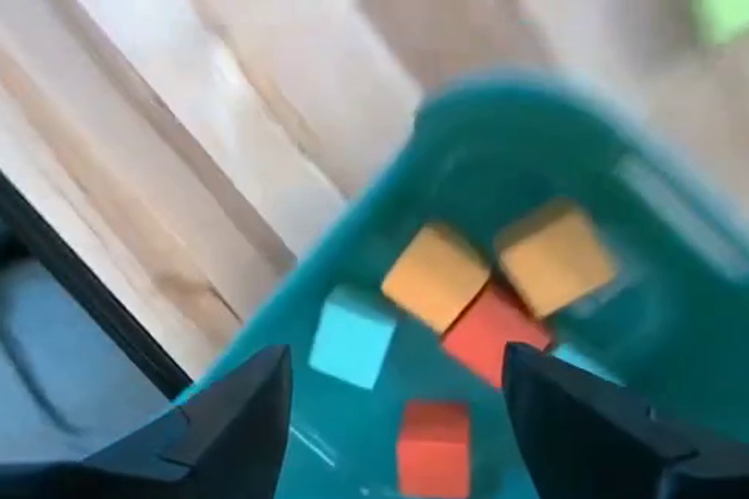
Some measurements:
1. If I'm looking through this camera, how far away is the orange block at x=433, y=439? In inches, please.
8.1 in, roughly.
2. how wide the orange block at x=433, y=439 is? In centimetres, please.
Close to 2.9 cm.
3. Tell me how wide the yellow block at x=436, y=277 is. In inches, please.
Roughly 1.2 in.
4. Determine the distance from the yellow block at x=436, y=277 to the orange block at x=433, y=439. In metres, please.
Estimated: 0.074 m.
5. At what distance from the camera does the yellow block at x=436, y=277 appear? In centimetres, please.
Close to 17.4 cm.
